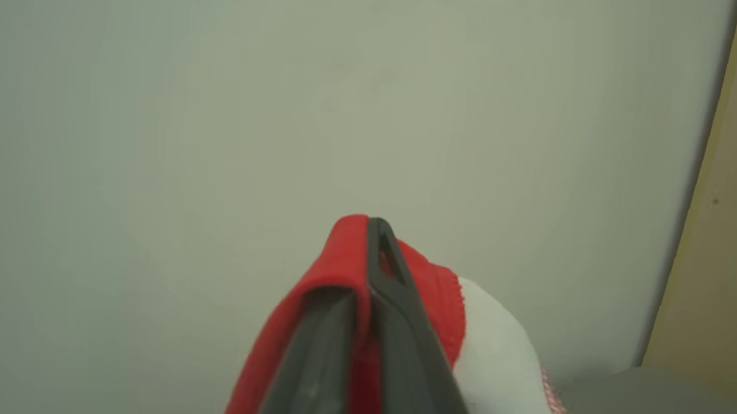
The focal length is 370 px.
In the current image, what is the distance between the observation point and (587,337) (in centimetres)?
66.7

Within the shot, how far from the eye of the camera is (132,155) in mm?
378

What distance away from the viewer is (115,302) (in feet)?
1.317

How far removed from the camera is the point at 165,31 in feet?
1.191

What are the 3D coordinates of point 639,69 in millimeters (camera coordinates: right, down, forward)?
(420, -214, 560)

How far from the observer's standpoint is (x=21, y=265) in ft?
1.186

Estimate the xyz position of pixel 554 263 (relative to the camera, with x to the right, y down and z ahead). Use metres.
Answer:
(0.305, 0.093, 0.597)

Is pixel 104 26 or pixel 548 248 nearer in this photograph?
pixel 104 26

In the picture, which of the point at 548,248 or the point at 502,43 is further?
the point at 548,248

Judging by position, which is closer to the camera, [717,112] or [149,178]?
[149,178]

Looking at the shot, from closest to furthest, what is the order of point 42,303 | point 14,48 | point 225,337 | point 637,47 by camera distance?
1. point 14,48
2. point 42,303
3. point 225,337
4. point 637,47

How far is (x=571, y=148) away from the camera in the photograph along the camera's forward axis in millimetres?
561

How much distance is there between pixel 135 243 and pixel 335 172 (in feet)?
0.755

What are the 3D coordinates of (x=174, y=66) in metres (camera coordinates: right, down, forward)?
(-0.190, -0.139, 0.372)

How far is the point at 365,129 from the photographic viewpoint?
0.453 meters

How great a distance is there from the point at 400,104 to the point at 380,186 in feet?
0.341

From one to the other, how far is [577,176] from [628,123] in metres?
0.124

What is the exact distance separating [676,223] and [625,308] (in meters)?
0.189

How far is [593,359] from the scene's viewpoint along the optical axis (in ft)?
2.262

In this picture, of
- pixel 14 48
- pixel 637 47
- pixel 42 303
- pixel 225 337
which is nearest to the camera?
pixel 14 48

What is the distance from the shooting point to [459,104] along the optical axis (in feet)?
1.584

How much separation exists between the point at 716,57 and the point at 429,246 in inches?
24.24

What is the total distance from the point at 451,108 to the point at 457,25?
0.097 m
